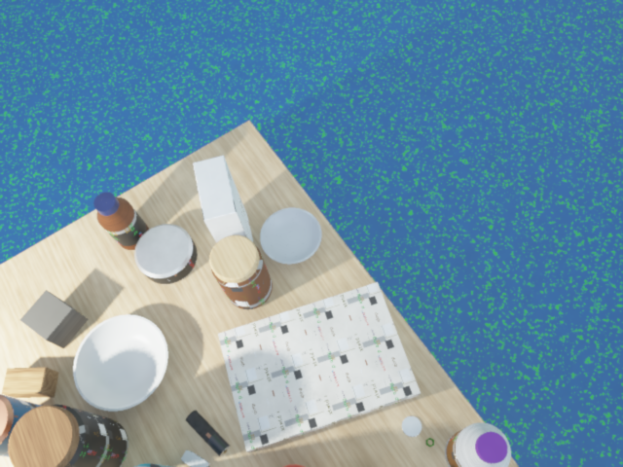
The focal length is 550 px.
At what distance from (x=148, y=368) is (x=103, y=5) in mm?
1611

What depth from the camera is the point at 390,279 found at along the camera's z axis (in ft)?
4.69

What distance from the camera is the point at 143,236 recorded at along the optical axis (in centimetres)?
80.4

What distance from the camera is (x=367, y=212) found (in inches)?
59.71

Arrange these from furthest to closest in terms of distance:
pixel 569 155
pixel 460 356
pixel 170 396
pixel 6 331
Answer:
1. pixel 569 155
2. pixel 460 356
3. pixel 6 331
4. pixel 170 396

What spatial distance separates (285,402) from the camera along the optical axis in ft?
2.31

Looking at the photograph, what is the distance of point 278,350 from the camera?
73.2 cm

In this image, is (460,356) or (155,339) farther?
(460,356)

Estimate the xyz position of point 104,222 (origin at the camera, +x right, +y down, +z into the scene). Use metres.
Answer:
(-0.285, -0.015, 0.763)

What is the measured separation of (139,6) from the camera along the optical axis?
1915 millimetres

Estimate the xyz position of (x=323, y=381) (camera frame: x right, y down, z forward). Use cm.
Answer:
(1.6, 19.1, 71.1)

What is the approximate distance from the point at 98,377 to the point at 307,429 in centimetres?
29.4

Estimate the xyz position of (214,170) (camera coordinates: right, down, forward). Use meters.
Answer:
(-0.120, -0.078, 0.686)

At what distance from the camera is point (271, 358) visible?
72.9 centimetres

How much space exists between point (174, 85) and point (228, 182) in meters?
1.20

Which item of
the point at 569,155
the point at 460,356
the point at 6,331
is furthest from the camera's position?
the point at 569,155

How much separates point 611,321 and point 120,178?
1.37 metres

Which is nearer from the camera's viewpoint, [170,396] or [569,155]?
[170,396]

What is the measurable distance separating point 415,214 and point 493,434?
0.98 meters

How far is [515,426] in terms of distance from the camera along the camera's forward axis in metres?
1.26

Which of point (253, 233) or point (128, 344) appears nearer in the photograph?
point (128, 344)

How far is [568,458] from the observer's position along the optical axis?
1226mm

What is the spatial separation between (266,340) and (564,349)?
35.30 inches
